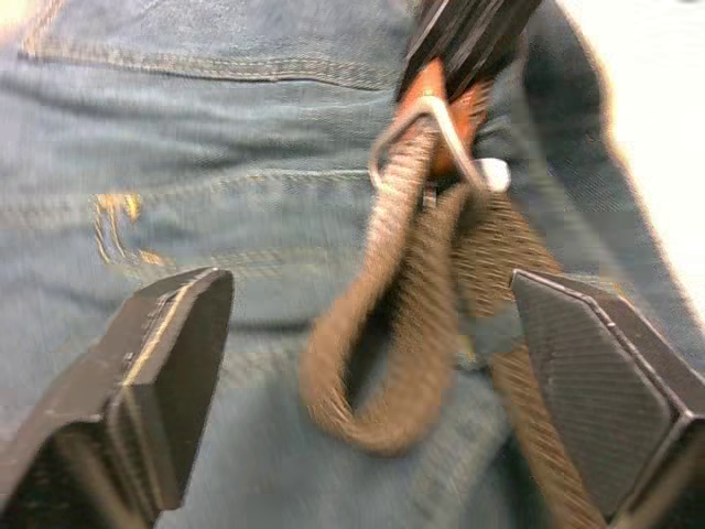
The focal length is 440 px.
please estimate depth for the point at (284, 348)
15 centimeters
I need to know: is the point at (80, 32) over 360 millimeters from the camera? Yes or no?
No
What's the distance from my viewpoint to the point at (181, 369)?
6 centimeters
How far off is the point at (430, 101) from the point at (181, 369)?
13 centimeters
